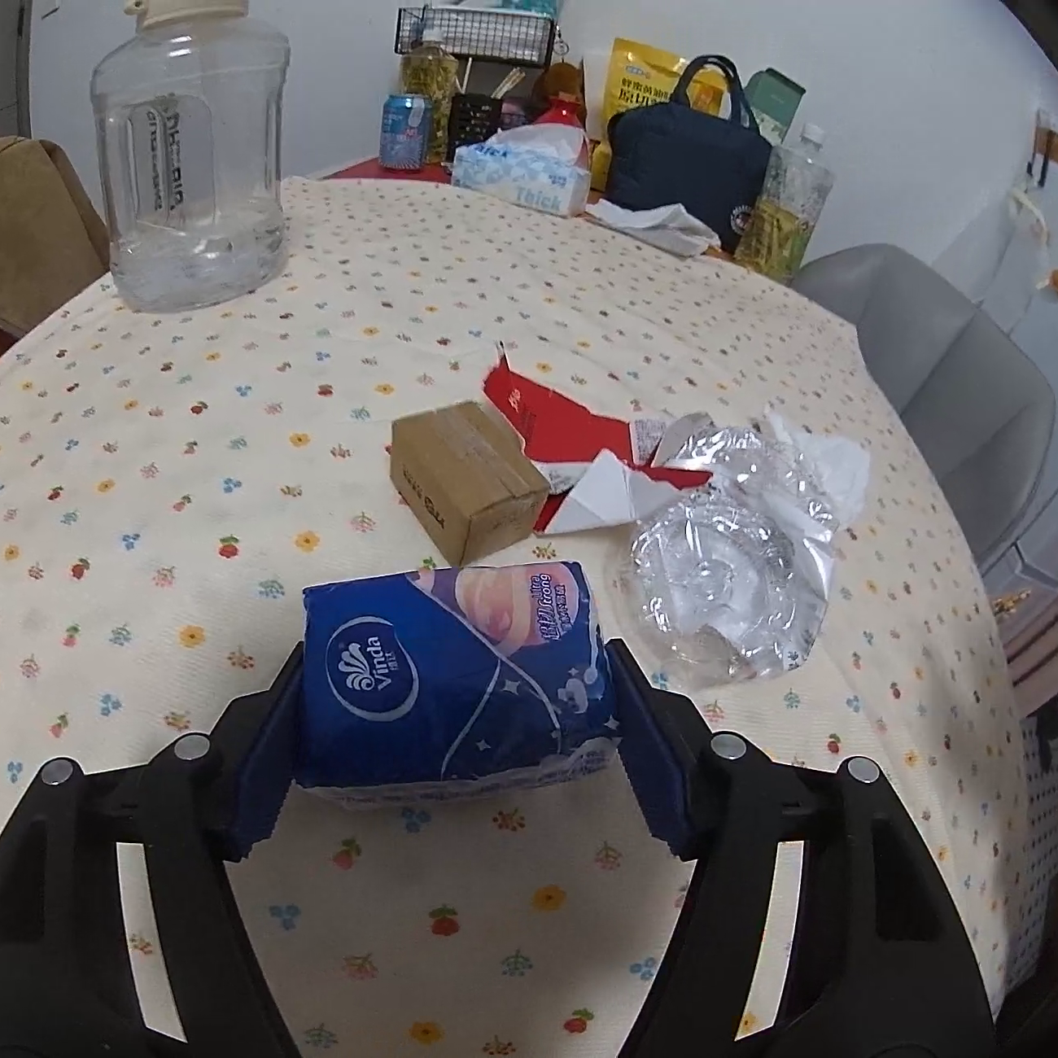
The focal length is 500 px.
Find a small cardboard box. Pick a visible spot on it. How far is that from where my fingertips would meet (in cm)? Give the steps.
Where the fingertips would meet: pixel (456, 652), depth ≈ 13.1 cm
Small cardboard box: pixel (466, 481), depth ≈ 14.5 cm
Forward = object depth - fingertip depth = 14.5 - 13.1 = 1.4 cm
Right of the fingertips ≈ 0.3 cm
Down from the fingertips ≈ -4.6 cm
Straight-line distance = √(forward² + right² + down²) = √(1.4² + 0.3² + (-4.6)²) = 4.8 cm
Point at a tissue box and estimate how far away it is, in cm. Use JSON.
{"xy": [524, 175], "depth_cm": 42.6}
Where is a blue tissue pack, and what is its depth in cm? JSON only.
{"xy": [449, 675], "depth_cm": 9.6}
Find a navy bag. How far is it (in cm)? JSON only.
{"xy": [687, 175], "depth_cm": 47.9}
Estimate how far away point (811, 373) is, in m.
0.32
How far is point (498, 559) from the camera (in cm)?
16.2
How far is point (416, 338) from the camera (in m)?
0.24
